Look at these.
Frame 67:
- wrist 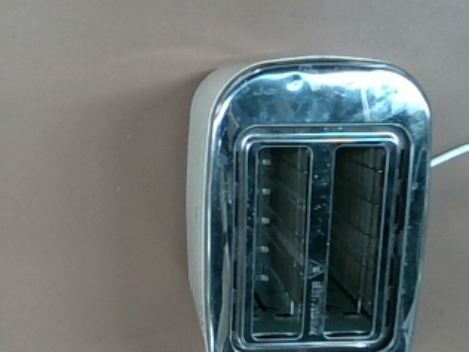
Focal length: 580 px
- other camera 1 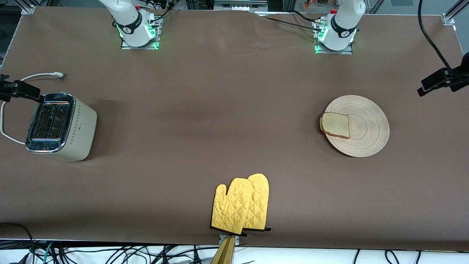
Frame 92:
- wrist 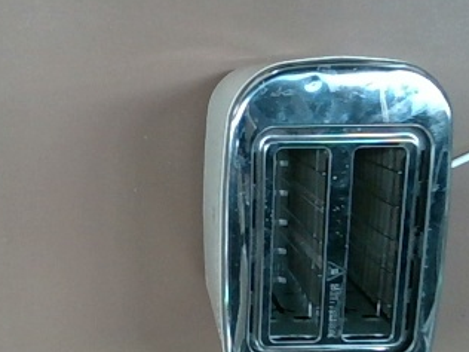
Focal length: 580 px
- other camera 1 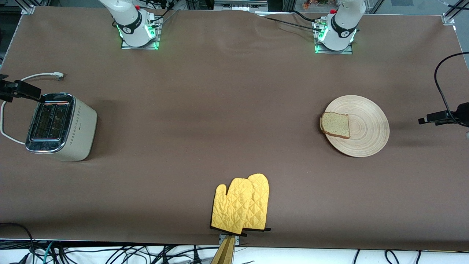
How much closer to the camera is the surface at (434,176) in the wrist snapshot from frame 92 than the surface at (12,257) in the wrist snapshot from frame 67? 14.7 centimeters
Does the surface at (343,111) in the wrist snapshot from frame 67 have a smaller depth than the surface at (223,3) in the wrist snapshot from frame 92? yes
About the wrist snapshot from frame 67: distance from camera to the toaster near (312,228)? 40.9 centimeters
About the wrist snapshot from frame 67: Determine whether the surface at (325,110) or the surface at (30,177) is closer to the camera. the surface at (325,110)
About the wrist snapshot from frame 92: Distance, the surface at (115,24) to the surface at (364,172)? 26.3 centimeters
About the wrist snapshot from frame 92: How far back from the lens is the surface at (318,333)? 42.3 centimeters
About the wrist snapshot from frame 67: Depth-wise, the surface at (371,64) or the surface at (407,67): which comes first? the surface at (371,64)
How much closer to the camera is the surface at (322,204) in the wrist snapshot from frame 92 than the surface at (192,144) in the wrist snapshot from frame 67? 11.3 centimeters
